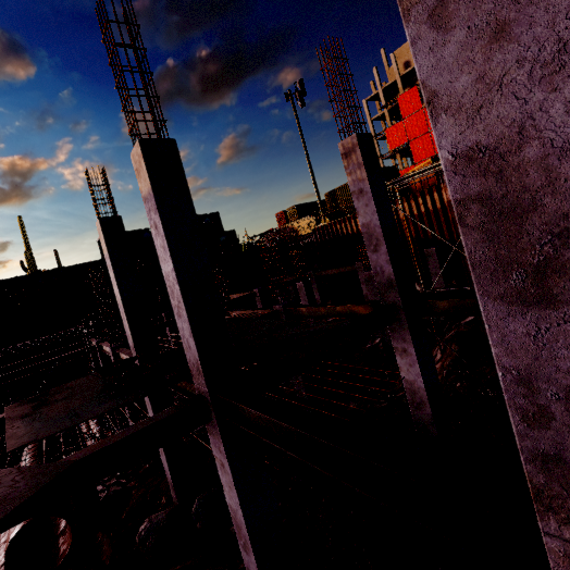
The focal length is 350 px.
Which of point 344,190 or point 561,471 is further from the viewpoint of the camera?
point 344,190

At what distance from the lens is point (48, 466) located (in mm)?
4572

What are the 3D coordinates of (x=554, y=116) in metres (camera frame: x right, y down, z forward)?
(1.04, -0.65, 1.33)

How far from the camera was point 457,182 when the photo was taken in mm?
1684

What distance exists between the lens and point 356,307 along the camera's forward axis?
9.93 meters

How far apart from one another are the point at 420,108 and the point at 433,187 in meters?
45.8

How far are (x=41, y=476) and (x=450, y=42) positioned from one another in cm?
575

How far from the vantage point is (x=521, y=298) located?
1621mm

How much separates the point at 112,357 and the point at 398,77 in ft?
217

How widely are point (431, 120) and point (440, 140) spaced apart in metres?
0.11

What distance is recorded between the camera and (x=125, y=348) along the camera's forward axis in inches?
529

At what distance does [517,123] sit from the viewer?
4.69ft

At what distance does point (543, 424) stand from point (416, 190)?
23460 mm

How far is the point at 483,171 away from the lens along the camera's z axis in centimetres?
158

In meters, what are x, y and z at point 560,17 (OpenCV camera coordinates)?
(1.01, -0.98, 1.23)

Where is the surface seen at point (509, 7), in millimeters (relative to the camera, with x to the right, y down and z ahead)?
(890, -1105, 1329)

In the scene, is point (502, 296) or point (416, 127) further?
point (416, 127)

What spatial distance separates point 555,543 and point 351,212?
26.2 meters

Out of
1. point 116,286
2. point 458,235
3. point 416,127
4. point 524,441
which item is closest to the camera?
point 524,441

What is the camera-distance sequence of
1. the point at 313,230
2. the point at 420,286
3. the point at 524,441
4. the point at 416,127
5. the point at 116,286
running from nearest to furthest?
the point at 524,441, the point at 116,286, the point at 420,286, the point at 313,230, the point at 416,127

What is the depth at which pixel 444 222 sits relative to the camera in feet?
64.9

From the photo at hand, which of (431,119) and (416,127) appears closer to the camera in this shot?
(431,119)

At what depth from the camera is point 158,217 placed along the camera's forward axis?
529 cm
